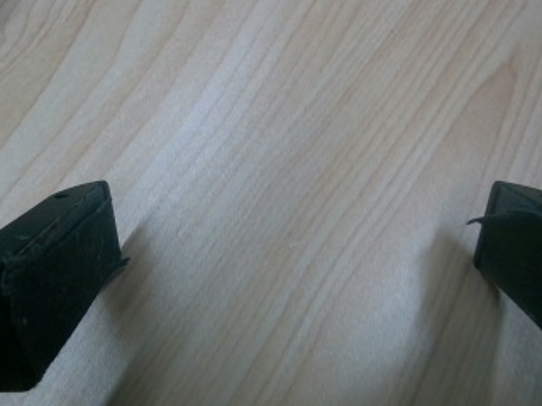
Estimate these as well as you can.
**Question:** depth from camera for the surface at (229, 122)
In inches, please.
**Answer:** 4.4

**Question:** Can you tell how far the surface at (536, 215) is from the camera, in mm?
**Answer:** 69

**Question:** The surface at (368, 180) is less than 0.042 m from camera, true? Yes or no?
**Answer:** no

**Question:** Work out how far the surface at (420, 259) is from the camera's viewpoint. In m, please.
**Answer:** 0.095

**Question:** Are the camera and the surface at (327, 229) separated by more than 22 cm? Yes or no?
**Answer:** no

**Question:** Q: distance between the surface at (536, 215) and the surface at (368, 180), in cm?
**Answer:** 4.3

